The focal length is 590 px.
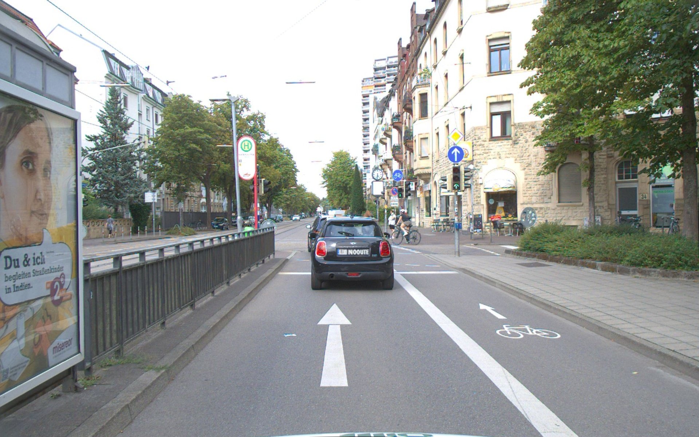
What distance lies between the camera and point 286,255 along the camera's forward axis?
821 inches

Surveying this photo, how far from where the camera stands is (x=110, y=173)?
1910 inches

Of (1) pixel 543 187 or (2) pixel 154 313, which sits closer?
(2) pixel 154 313

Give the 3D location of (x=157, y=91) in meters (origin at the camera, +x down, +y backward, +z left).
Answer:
(-15.88, -79.61, 26.85)

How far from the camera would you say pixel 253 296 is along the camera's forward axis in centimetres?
1054

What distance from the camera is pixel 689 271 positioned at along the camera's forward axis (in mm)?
11061

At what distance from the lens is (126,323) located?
570 centimetres

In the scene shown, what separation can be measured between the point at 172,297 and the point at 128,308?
5.06ft

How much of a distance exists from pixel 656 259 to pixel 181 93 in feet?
159

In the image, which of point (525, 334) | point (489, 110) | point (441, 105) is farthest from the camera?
point (441, 105)

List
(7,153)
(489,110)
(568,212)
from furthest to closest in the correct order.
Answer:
(489,110), (568,212), (7,153)

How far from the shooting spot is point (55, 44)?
4.66 m

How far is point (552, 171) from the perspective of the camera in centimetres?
3146

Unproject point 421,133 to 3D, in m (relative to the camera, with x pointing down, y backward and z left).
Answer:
(-6.35, -47.98, -5.41)

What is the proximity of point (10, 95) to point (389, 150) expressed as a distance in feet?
238

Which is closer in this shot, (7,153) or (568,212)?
(7,153)

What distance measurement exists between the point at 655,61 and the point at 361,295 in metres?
7.15

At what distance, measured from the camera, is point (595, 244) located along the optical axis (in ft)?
48.9

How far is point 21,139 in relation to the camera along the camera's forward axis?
12.4 ft

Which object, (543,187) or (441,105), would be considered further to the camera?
(441,105)

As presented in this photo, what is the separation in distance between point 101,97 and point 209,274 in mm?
60035

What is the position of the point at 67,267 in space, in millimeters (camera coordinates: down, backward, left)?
(366, -4323, 2114)

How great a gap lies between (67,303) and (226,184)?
7437 cm
